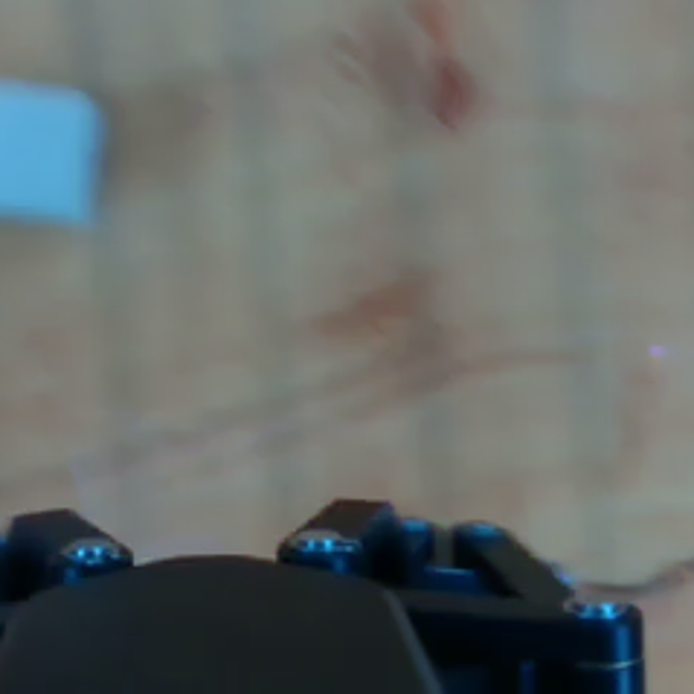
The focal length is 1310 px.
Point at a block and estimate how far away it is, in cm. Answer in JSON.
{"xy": [24, 126], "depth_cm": 30.9}
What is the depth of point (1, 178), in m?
0.31
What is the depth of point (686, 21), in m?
0.35
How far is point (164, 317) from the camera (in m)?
0.34
